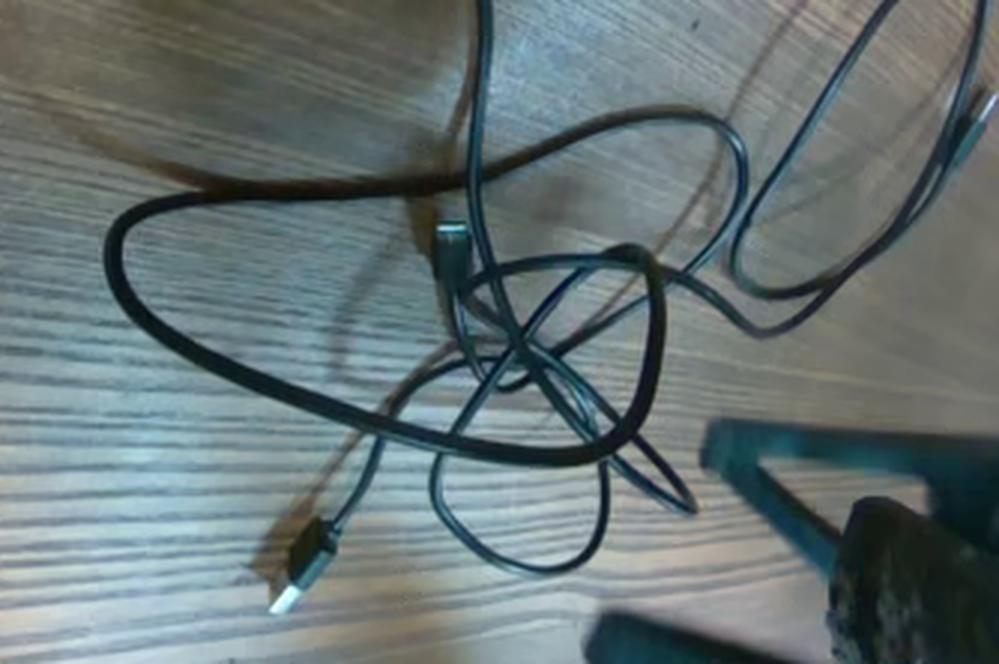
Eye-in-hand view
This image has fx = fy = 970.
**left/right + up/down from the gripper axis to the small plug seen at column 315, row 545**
0.8 inches to the left, 6.0 inches down

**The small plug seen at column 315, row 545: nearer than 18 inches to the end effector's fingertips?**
yes

